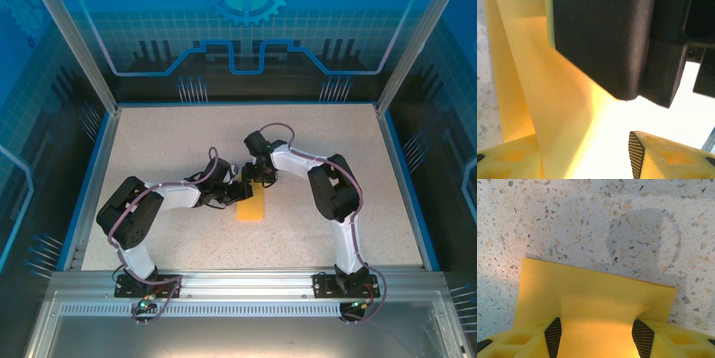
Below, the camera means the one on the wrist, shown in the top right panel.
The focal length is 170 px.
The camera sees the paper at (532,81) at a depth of 0.09 m.
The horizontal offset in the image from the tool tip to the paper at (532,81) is 0.04 m to the left.
